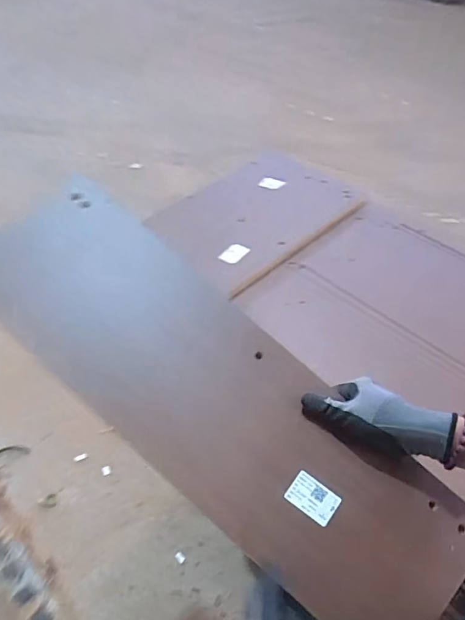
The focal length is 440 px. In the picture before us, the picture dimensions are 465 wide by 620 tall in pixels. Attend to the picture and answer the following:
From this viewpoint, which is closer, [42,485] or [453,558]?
[453,558]

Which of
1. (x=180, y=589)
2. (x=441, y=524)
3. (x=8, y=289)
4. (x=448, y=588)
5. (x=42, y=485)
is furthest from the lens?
(x=42, y=485)

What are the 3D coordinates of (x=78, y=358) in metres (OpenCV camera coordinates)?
(-0.194, 0.069, 0.556)

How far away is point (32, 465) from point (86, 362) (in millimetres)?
1265

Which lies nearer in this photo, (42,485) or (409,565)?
(409,565)

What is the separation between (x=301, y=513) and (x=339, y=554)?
63 millimetres

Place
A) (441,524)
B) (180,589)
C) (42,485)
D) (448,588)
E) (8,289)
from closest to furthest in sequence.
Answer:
(448,588), (441,524), (8,289), (180,589), (42,485)

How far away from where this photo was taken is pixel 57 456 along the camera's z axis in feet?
5.27

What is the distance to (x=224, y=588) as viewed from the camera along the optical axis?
4.091 ft

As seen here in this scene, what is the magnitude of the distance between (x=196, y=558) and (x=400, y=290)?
1.02 meters

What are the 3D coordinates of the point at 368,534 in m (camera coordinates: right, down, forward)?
(0.160, 0.267, 0.478)

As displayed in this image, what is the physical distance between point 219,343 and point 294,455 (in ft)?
0.57

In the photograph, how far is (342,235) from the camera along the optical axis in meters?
1.16

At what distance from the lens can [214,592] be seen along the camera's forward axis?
4.083 feet

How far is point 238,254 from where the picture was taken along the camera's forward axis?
111.4 cm

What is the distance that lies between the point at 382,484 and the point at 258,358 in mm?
219

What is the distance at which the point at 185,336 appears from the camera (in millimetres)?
584

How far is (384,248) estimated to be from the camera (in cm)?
114.5

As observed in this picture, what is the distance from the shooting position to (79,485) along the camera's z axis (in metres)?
1.54

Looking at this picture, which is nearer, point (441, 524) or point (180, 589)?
point (441, 524)

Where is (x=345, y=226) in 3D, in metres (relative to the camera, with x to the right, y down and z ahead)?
(0.284, -0.185, 1.205)

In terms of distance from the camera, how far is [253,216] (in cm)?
125.3

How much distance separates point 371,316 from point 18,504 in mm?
1338
